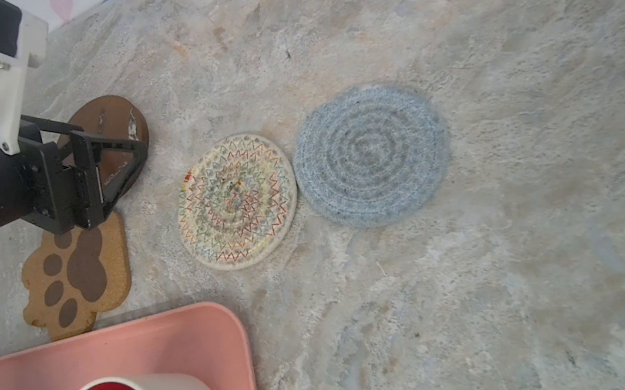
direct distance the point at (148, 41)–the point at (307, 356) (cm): 34
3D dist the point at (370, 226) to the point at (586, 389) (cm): 15
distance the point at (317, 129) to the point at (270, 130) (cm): 4
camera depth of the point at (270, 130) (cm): 34
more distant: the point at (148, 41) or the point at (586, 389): point at (148, 41)
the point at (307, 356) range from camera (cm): 27
